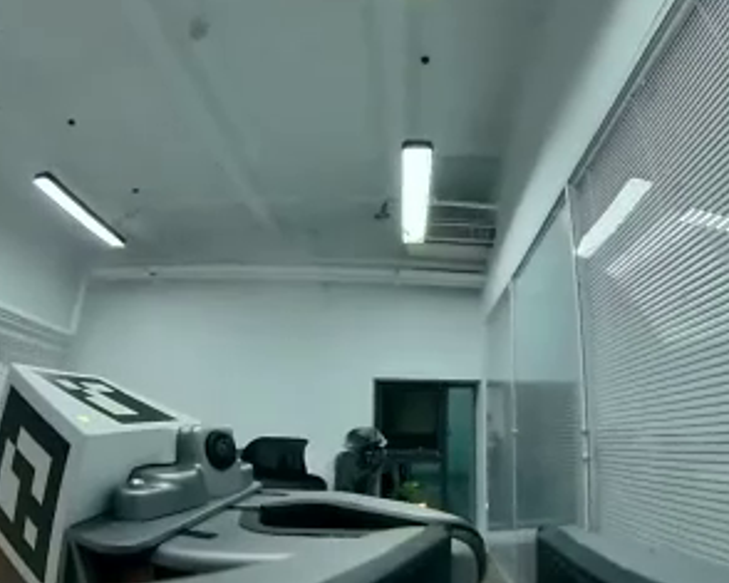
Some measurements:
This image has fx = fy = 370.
<question>Tell me how far into the scene the spot at pixel (251, 179) sits, measured from the camera. (in feet) Digits only.</question>
<answer>12.7</answer>
<question>Could you check if the spot at pixel (536, 437) is closer to the camera than 10 feet?</question>
<answer>yes</answer>
<question>i need the depth for the spot at pixel (271, 358)
(in feet) Digits only.</question>
<answer>13.9</answer>
<question>The spot at pixel (680, 368) and the spot at pixel (457, 137): which of them is farther from the lens?</question>
<answer>spot at pixel (457, 137)</answer>
<question>Depth to the spot at pixel (269, 31), please. (in feet) Digits only.</question>
<answer>7.9</answer>
<question>I want to know how far the spot at pixel (358, 26) is from the camera. (in feet) Digits only.</question>
<answer>7.7</answer>
